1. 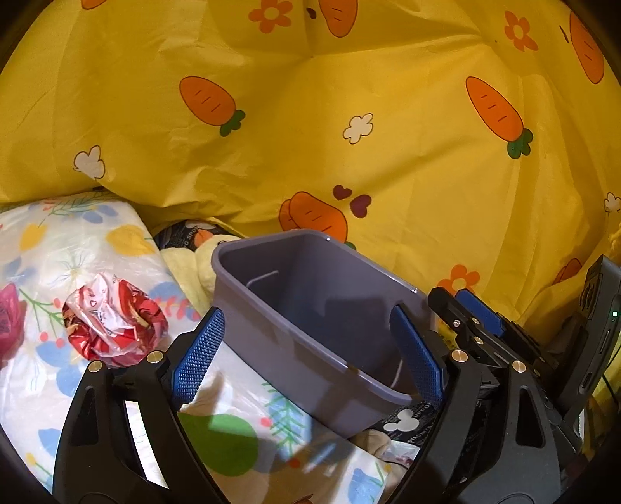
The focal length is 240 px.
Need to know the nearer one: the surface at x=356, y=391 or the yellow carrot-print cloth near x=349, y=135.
the surface at x=356, y=391
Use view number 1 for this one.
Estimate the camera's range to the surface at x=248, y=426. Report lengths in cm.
about 15.3cm
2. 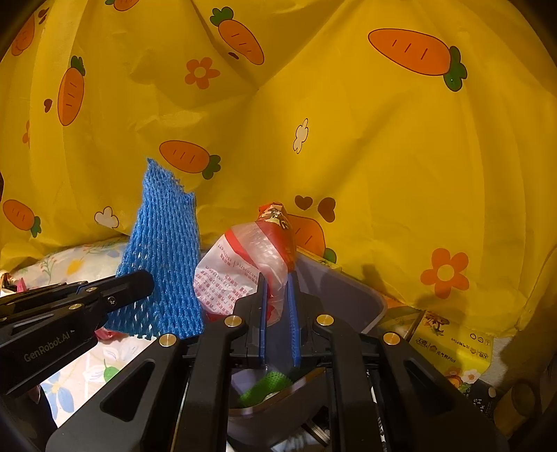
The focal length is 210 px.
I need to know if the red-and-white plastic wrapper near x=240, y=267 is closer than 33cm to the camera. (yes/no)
yes
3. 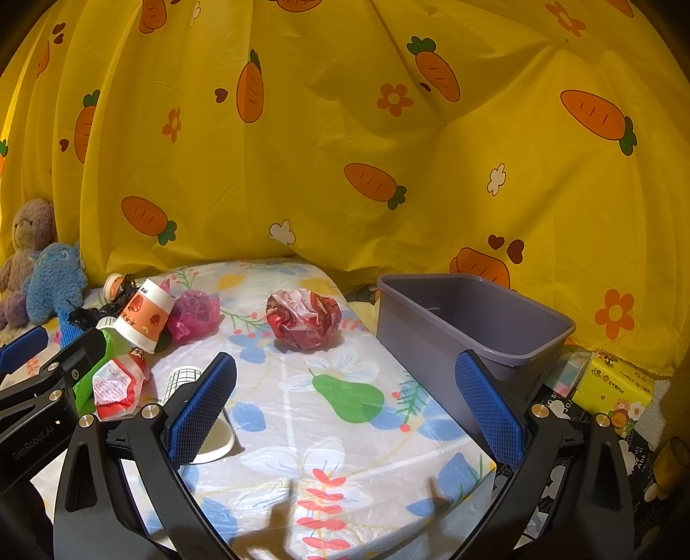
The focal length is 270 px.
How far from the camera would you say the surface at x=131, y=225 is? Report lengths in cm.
about 48.1cm
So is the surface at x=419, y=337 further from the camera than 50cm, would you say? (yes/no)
no
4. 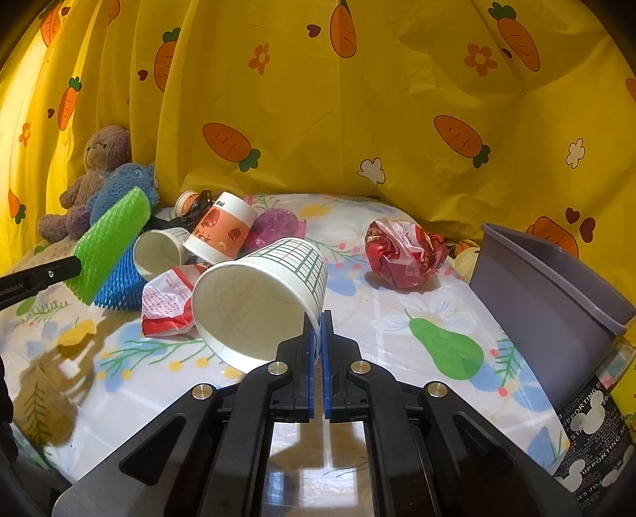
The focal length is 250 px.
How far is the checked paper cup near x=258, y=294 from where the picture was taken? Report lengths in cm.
about 15.0cm
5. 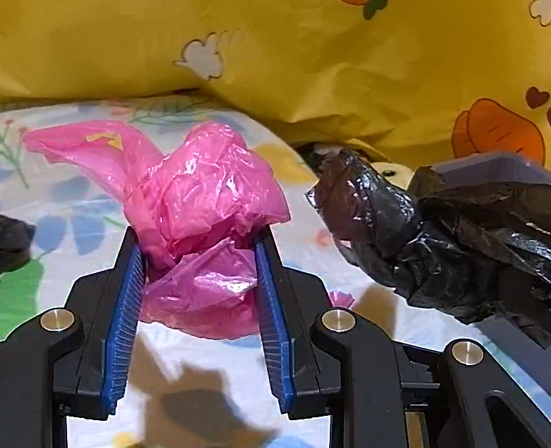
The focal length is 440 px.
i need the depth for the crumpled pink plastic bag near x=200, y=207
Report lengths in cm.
about 10.6cm
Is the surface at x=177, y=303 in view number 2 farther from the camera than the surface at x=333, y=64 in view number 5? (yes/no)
no
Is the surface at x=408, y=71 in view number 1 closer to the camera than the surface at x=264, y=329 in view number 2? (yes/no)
no
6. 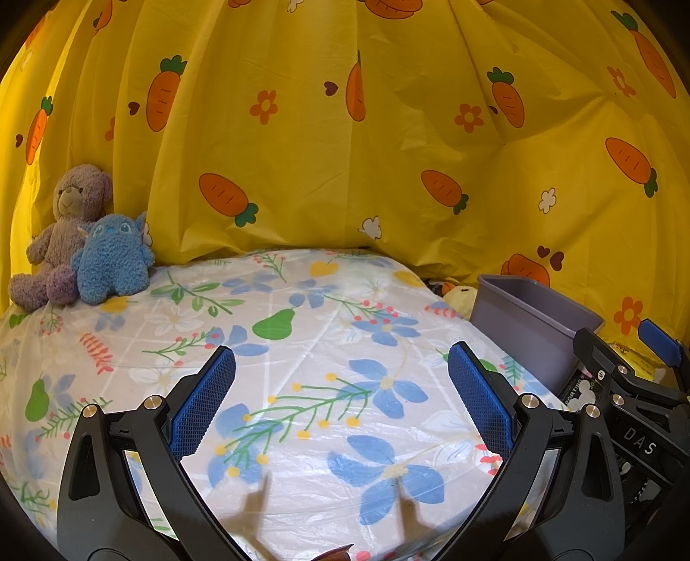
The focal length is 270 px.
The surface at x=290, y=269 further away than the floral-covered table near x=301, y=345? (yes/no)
yes
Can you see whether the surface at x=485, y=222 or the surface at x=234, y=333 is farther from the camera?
the surface at x=485, y=222
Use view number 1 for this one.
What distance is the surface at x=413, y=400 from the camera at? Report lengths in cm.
about 13.0cm
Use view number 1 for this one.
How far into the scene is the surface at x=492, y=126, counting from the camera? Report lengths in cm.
about 27.7cm
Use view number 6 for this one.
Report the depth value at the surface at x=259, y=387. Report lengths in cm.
about 26.7cm
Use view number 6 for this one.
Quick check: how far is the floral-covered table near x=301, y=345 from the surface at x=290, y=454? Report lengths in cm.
about 16.6cm
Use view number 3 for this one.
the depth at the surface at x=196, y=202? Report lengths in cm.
about 49.2cm
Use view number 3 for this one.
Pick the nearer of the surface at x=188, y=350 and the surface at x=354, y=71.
the surface at x=188, y=350
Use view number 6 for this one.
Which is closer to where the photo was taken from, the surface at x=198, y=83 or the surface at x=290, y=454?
the surface at x=290, y=454
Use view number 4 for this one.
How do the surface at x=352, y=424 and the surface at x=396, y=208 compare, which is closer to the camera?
the surface at x=352, y=424
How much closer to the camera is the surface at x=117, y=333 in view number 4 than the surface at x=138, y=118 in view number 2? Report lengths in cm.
21.9cm
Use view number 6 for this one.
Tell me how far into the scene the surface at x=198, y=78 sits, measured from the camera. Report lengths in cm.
about 34.4cm
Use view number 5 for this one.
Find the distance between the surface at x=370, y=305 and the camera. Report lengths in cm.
about 33.4cm
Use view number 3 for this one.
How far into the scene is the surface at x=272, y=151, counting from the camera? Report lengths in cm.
about 48.2cm
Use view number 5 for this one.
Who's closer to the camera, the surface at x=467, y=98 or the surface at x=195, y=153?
the surface at x=195, y=153
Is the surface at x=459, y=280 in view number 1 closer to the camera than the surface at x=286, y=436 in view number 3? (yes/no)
no
